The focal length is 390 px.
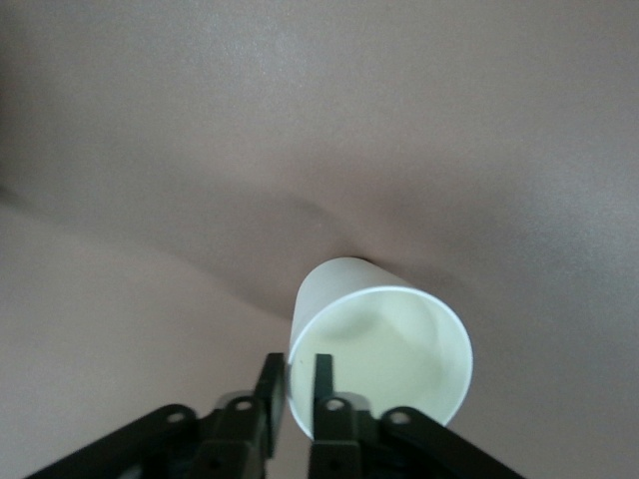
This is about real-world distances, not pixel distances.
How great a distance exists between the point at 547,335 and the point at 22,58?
347 millimetres

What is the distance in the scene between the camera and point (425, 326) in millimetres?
192

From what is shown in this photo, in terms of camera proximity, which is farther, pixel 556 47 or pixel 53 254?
pixel 53 254

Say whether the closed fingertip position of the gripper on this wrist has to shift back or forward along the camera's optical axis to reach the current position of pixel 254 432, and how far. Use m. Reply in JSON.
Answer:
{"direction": "back", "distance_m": 0.060}

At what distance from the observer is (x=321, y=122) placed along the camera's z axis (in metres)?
0.212

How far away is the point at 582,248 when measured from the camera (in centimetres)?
21.7

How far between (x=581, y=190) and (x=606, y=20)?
82 millimetres

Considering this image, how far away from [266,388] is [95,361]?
204mm

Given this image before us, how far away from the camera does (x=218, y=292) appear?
248 mm

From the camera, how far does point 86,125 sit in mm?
225

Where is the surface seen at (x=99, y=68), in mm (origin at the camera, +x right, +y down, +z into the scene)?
(-125, -98, 215)

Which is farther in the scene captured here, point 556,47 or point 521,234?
point 521,234

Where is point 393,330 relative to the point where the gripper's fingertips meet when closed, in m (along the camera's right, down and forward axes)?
(0.050, -0.014, 0.052)

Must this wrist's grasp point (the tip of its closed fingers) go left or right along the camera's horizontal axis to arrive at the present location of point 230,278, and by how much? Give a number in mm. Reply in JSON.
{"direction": "left", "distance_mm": 48}

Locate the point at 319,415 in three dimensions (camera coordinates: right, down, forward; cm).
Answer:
(-0.1, 5.1, 11.4)

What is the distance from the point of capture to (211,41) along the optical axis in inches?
8.07

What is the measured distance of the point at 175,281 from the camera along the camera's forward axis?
0.248 meters

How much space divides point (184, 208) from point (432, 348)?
0.530ft

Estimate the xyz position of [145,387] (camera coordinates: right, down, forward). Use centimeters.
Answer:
(-12.7, 10.3, 27.5)

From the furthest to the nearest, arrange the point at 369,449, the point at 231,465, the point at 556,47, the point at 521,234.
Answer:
the point at 521,234 > the point at 556,47 > the point at 369,449 > the point at 231,465

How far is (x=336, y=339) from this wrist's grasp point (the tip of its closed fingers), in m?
0.071

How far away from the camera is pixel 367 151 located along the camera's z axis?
0.701ft

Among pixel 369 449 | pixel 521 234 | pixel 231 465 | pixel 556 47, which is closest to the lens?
pixel 231 465

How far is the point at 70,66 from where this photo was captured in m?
0.216

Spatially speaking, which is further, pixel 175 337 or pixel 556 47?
pixel 175 337

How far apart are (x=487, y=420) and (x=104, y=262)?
27.3 centimetres

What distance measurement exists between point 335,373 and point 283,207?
0.321ft
